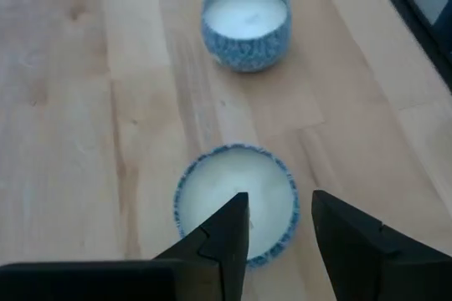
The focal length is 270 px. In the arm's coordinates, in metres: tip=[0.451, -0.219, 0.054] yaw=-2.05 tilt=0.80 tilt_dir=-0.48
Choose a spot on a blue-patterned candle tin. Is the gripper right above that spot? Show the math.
Blue-patterned candle tin: at (269, 197)
Where the gripper would land: (275, 213)
Offset right in the image ≈ -0.002 m
Offset up in the image ≈ 0.008 m
Image right, in the arm's axes = (cos(yaw), sin(yaw)) = (cos(-2.05), sin(-2.05)) = (-0.461, -0.887)
Image up, in the arm's axes = (-sin(yaw), cos(yaw)) = (0.887, -0.461)
Move = offset right · image right + offset up · image up = -0.002 · (-0.461, -0.887) + 0.008 · (0.887, -0.461) = (0.008, -0.002) m
New position = tip + move = (0.451, -0.219) + (0.008, -0.002) = (0.459, -0.221) m
Length of the move = √(0.008² + (-0.002)²) = 0.008 m
Lined up (within 0.02 m)? 0.008 < 0.02, so yes
